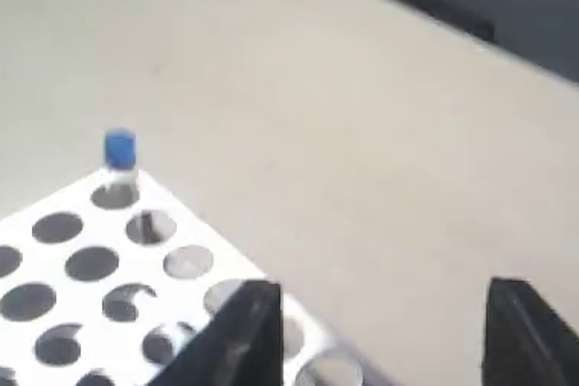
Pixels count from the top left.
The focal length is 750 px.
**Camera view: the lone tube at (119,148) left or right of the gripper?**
left

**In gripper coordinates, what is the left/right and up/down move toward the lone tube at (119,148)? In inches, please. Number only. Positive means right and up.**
-4.0, -1.4

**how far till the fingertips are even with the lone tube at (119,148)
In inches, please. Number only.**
6.8

